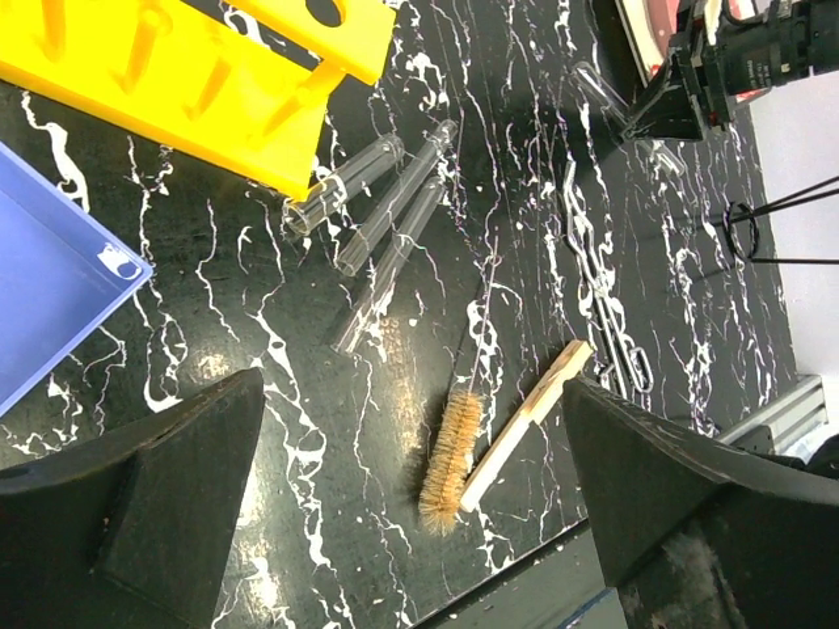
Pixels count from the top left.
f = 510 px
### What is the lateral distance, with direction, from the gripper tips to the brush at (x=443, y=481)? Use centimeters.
right: 1.6

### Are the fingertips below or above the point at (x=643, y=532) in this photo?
above

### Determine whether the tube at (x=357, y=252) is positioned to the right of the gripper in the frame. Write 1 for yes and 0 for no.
0

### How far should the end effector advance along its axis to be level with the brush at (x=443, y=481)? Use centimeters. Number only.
5.4

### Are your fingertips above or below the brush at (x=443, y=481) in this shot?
above

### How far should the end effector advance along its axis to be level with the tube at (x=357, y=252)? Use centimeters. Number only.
16.9

